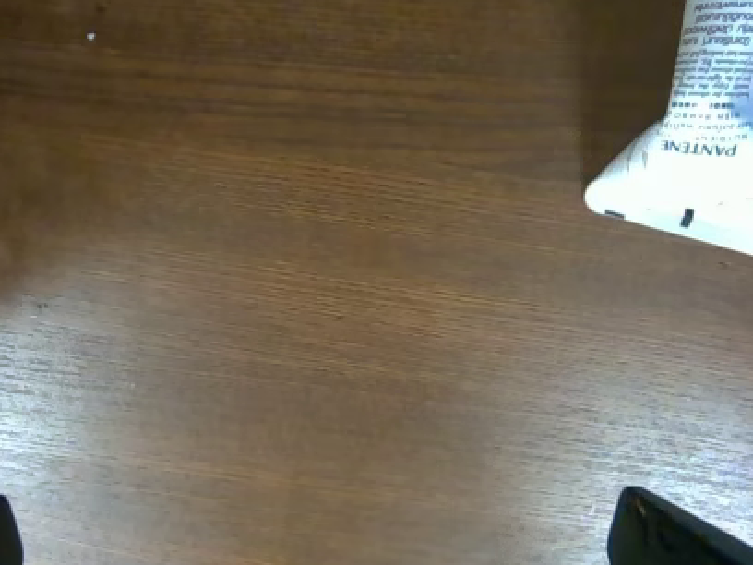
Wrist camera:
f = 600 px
What planar move lines the claw up with the tube, no forward motion (mm)?

Just 131 millimeters right and 24 millimeters up.

How far in front of the tool tip does the tube sit along the gripper's axis, ignoring sideways offset (mm)?

Looks like 129 millimeters.

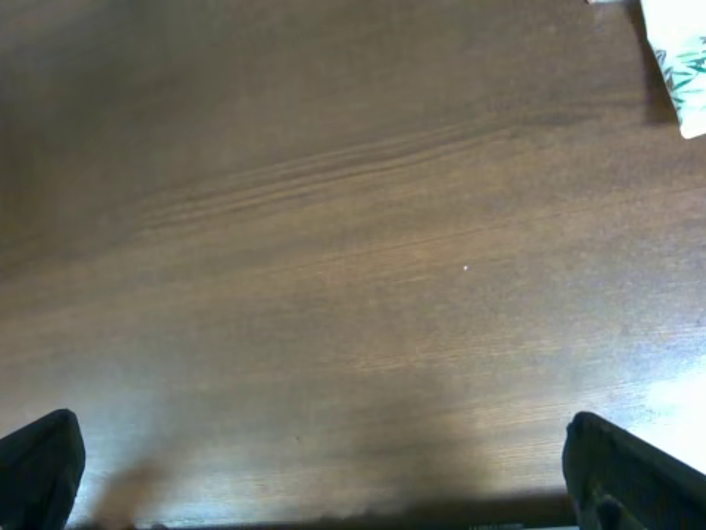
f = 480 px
What planar move lines the claw up with the white leaf-printed packet, no forward motion (mm)?

Just 279 millimeters right and 82 millimeters up.

How far in front of the tool tip does the white leaf-printed packet sit along the gripper's axis, ignoring sideways offset (mm)?

Looks like 315 millimeters.

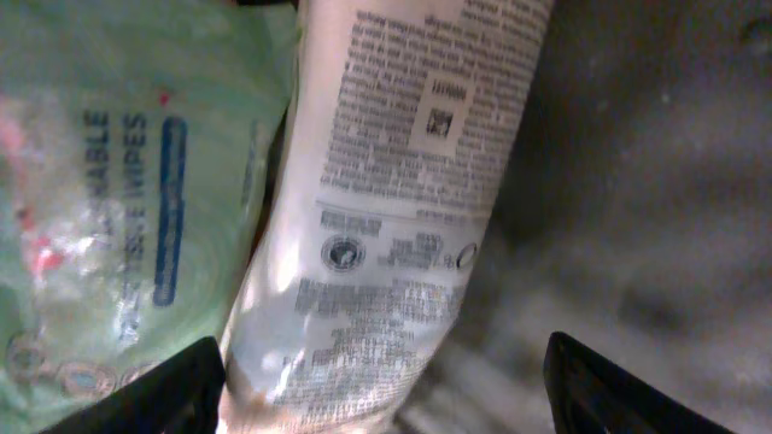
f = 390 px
What planar move lines the claw up with the teal packet, no forward motion (mm)?

Just 46 millimeters left and 63 millimeters up.

How far in front of the tool tip does the teal packet sit along the gripper's axis, ignoring sideways offset (mm)?

Looks like 10 millimeters.

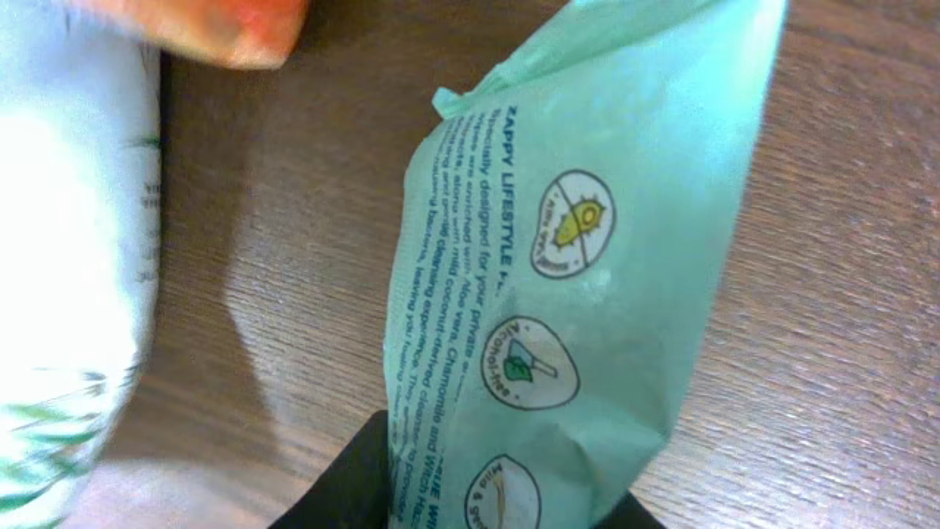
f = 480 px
What planar move lines the claw up with the pale green plastic packet, no forward motion (mm)?

Just 17 millimeters right and 55 millimeters up.

